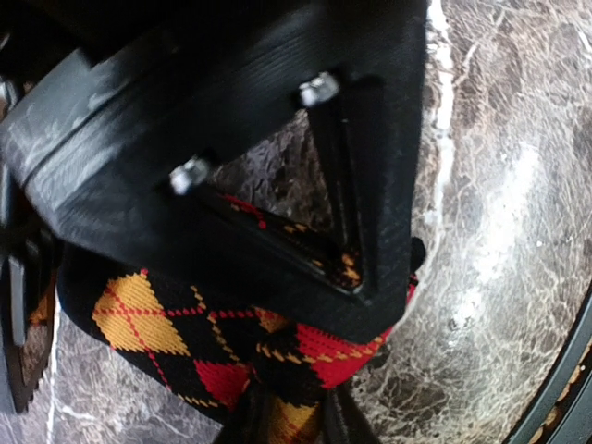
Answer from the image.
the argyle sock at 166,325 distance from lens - 103 millimeters.
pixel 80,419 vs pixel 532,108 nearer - Pixel 532,108.
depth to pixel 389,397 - 91 millimeters.
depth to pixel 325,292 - 62 millimeters.
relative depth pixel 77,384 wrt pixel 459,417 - 47 millimeters.
